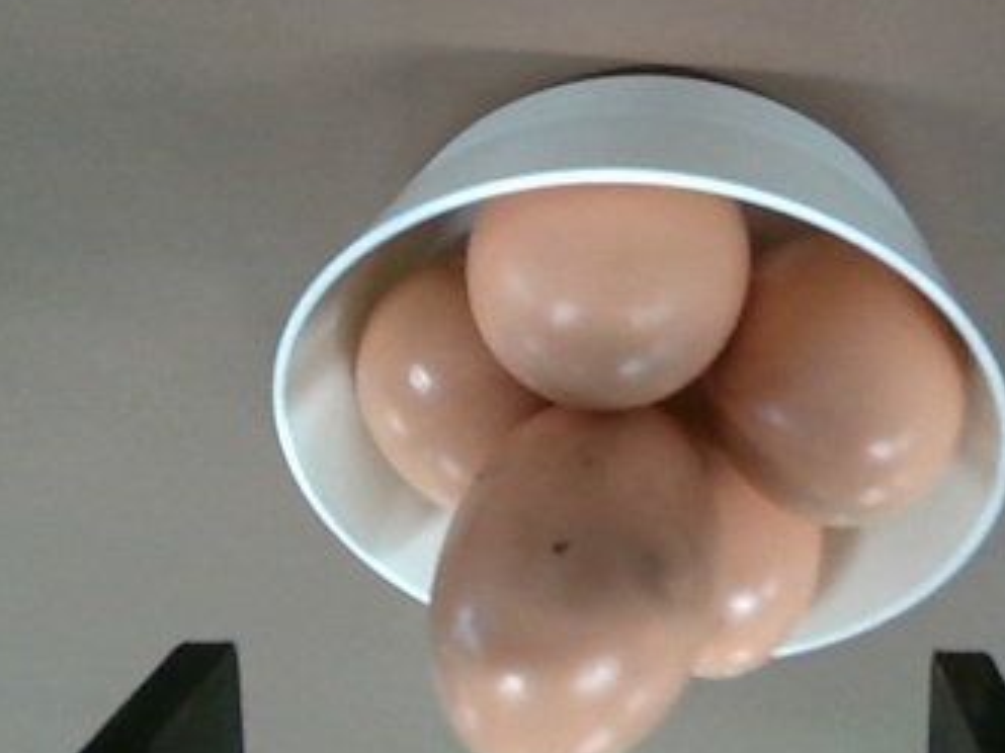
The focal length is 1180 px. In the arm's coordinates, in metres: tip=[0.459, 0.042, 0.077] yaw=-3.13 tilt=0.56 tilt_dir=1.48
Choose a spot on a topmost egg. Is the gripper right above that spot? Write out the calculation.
Topmost egg: pixel (578, 584)
Where the gripper would land: (594, 675)
Error right in the picture ≈ -0.002 m
Error up in the picture ≈ 0.017 m
Picture right, in the arm's axes = (cos(yaw), sin(yaw)) = (cos(-3.13), sin(-3.13)) = (-1.000, -0.012)
Picture up, in the arm's axes = (-sin(yaw), cos(yaw)) = (0.012, -1.000)
Move = error right * picture right + error up * picture up = -0.002 * (-1.000, -0.012) + 0.017 * (0.012, -1.000) = (0.002, -0.017) m
Goal = tip + move = (0.459, 0.042) + (0.002, -0.017) = (0.461, 0.025) m
Length of the move = sqrt(0.002^2 + (-0.017)^2) = 0.017 m
Lined up (within 0.02 m)? 0.017 < 0.02, so yes
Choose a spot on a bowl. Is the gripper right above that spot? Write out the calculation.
Bowl: pixel (909, 247)
Where the gripper would land: (594, 675)
Error right in the picture ≈ 0.043 m
Error up in the picture ≈ 0.039 m
Picture right, in the arm's axes = (cos(yaw), sin(yaw)) = (cos(-3.13), sin(-3.13)) = (-1.000, -0.012)
Picture up, in the arm's axes = (-sin(yaw), cos(yaw)) = (0.012, -1.000)
Move = error right * picture right + error up * picture up = 0.043 * (-1.000, -0.012) + 0.039 * (0.012, -1.000) = (-0.043, -0.040) m
Goal = tip + move = (0.459, 0.042) + (-0.043, -0.040) = (0.416, 0.002) m
Length of the move = sqrt((-0.043)^2 + (-0.040)^2) = 0.059 m
Lined up (within 0.02 m)? 0.059 >= 0.02, so no
